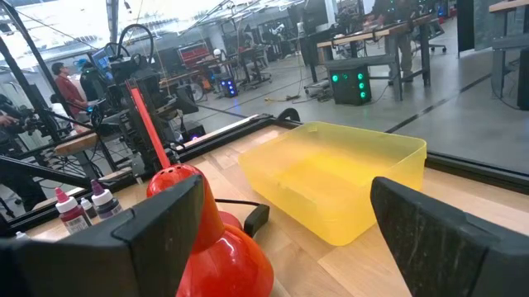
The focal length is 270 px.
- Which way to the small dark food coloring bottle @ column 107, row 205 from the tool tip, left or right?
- Left.
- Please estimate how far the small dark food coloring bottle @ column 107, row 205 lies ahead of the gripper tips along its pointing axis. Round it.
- About 0.27 m.
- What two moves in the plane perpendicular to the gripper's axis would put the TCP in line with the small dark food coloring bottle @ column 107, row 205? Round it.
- Left by 0.26 m, down by 0.18 m.
